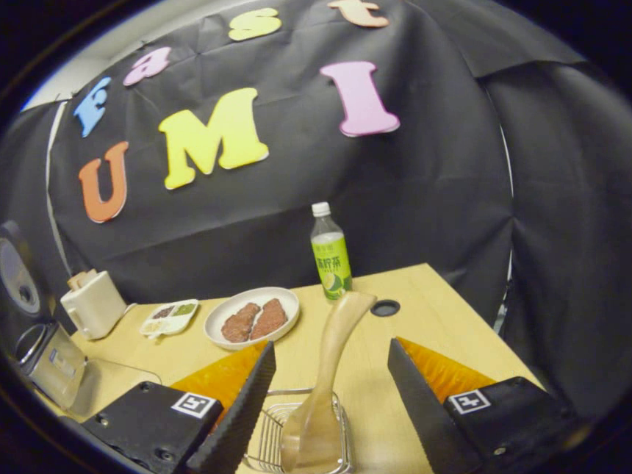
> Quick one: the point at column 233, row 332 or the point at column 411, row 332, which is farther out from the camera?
The point at column 233, row 332
